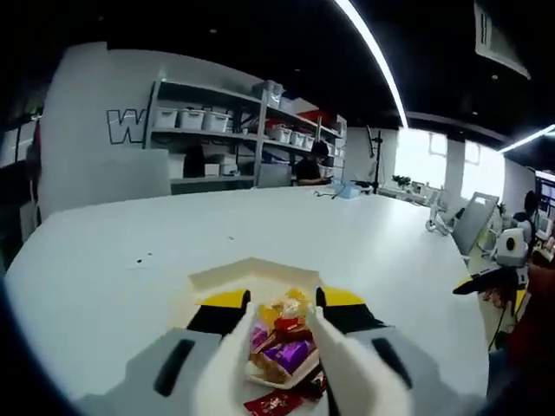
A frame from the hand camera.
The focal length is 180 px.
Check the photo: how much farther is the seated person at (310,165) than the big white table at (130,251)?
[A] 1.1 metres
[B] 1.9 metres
[B]
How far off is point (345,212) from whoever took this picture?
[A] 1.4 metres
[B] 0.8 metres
[B]
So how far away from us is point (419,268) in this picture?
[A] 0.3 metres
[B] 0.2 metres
[A]
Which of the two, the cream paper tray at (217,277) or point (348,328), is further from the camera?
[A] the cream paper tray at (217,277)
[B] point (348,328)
[A]
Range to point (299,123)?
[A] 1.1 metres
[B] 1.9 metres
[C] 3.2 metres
[C]
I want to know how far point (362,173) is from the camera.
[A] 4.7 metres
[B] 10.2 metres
[A]
